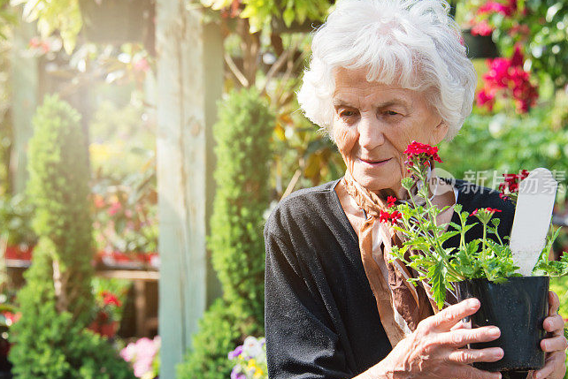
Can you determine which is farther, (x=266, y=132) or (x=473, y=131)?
(x=473, y=131)

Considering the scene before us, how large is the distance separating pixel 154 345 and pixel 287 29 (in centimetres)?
237

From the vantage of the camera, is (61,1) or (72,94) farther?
(72,94)

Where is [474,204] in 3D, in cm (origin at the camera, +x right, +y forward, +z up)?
(36, 135, -3)

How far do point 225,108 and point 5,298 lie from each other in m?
1.93

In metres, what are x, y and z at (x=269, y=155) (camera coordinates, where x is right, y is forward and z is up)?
(-0.05, 2.53, 0.12)

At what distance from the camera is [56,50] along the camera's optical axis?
4117 millimetres

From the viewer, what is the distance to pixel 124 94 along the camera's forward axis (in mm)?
9055

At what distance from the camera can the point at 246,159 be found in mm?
2458

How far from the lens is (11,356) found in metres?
2.87

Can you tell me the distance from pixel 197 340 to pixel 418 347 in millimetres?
1591

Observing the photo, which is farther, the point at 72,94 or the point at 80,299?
the point at 72,94

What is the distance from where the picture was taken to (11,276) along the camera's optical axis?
4.72m

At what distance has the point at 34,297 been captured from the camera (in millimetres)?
2937

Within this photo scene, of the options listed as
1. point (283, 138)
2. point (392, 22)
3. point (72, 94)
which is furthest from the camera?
point (72, 94)

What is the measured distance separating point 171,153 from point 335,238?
1391 mm

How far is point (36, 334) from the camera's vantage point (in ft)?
9.45

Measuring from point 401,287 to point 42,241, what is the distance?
7.24 feet

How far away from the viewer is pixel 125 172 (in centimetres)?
580

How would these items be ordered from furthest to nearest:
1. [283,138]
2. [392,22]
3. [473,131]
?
[473,131] → [283,138] → [392,22]

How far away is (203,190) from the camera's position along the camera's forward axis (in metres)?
2.55

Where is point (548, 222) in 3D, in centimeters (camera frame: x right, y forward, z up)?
(37, 102, -5)

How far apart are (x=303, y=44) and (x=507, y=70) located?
1096 millimetres
